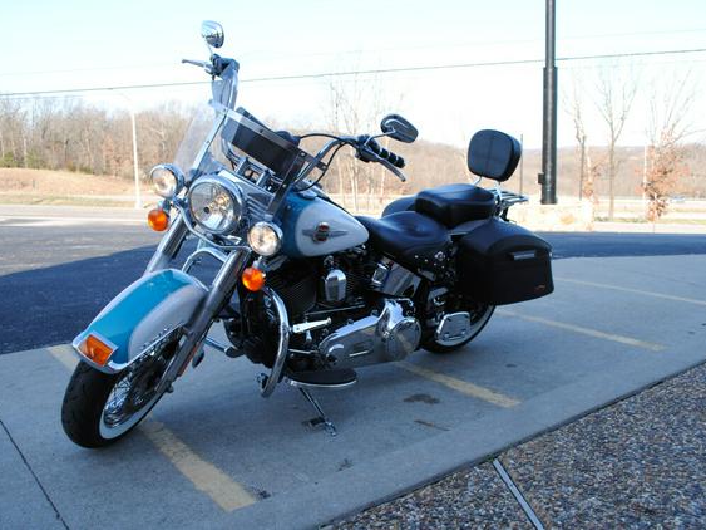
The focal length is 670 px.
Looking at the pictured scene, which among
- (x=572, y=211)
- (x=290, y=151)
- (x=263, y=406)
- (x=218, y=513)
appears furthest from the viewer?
(x=572, y=211)

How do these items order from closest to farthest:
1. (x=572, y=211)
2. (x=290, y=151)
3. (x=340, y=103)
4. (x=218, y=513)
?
(x=218, y=513)
(x=290, y=151)
(x=572, y=211)
(x=340, y=103)

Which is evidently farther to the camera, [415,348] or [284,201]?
[415,348]

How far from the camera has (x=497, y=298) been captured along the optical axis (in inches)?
175

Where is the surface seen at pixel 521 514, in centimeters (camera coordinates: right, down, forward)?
(68, 101, 272)

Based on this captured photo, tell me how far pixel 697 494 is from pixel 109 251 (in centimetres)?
950

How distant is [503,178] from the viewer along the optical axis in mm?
4582

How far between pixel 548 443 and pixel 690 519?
2.64ft

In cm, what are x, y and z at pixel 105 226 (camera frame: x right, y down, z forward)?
(-624, -97, 1690)

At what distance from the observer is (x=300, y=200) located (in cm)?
347

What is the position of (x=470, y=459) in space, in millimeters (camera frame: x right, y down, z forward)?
(563, 925, 3189)

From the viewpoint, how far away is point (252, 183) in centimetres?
334

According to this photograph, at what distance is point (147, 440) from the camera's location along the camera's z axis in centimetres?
346

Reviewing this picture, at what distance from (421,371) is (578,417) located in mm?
1211

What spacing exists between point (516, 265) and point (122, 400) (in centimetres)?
261

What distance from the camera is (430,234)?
430cm

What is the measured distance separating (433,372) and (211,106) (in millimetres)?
2315

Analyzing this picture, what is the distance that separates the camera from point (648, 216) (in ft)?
120

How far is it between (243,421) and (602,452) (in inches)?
74.1

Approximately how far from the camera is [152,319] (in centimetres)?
304

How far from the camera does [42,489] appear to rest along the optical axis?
293cm

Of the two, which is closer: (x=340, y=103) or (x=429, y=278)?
(x=429, y=278)
